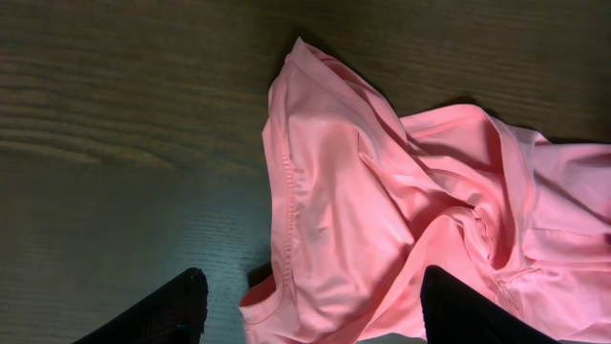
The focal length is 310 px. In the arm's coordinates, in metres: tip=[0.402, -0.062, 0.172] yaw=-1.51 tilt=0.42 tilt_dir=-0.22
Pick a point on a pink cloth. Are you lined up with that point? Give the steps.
Pink cloth: pixel (440, 186)
Going straight down, the gripper lands at: (281, 201)
Error right in the picture: about 0.135 m
Error up in the picture: about 0.014 m
Picture right, in the arm's axes = (cos(yaw), sin(yaw)) = (cos(-1.51), sin(-1.51)) = (0.061, -0.998)
Picture up, in the arm's axes = (-sin(yaw), cos(yaw)) = (0.998, 0.061)
Move = error right * picture right + error up * picture up = 0.135 * (0.061, -0.998) + 0.014 * (0.998, 0.061) = (0.022, -0.134) m
Goal = tip + move = (0.402, -0.062) + (0.022, -0.134) = (0.424, -0.196) m
Distance to move = sqrt(0.022^2 + (-0.134)^2) = 0.136 m
Lined up (within 0.02 m)? 0.136 >= 0.02, so no
